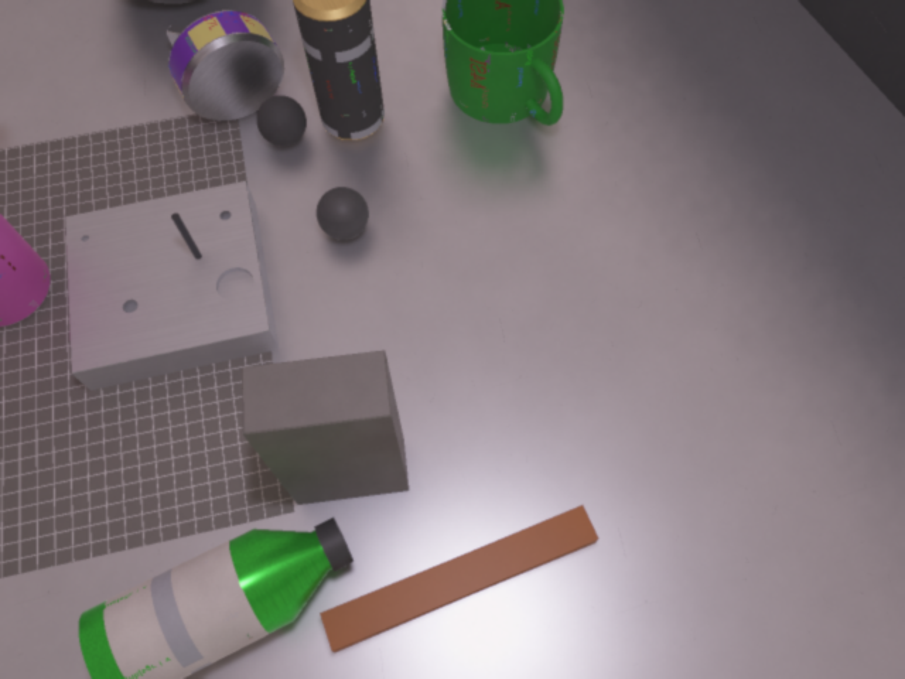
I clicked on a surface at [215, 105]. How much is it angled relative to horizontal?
90 degrees.

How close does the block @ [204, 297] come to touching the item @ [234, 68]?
7.7 centimeters.

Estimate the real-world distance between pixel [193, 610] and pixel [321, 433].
13.5 centimeters.

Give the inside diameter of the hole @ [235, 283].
2.7 centimeters.

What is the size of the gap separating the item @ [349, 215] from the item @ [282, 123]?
6.5 centimeters.

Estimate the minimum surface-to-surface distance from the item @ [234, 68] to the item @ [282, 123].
1.4 centimeters.

